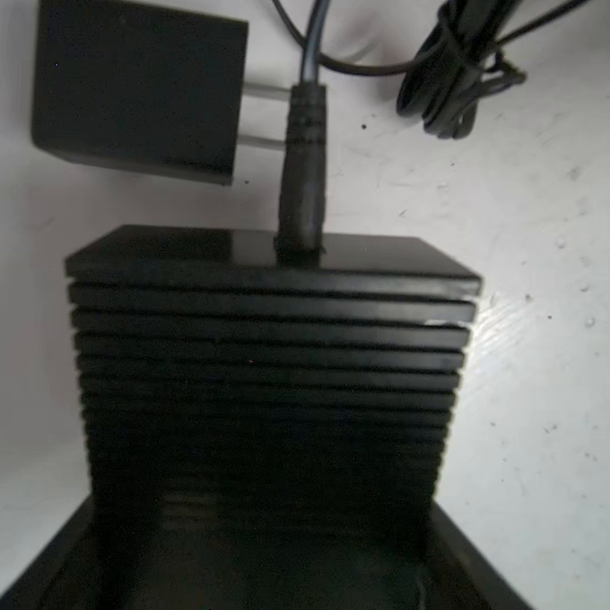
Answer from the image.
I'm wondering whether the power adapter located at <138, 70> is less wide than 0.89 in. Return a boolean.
False
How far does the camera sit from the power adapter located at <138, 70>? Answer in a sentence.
The depth of the power adapter located at <138, 70> is 3.4 in.
